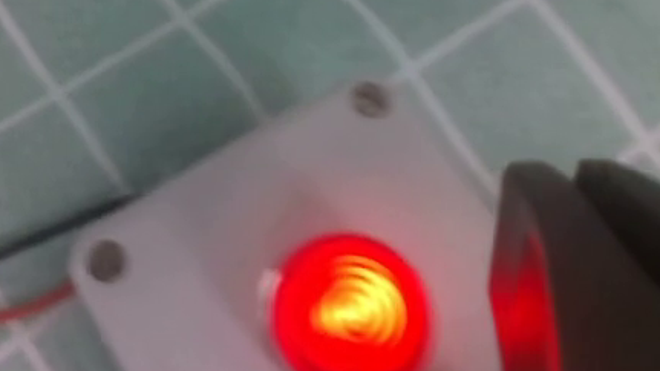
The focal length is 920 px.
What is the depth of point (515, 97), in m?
0.244
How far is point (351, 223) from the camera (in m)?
0.170
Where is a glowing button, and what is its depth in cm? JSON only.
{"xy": [351, 313], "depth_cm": 15.3}
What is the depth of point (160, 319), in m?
0.163
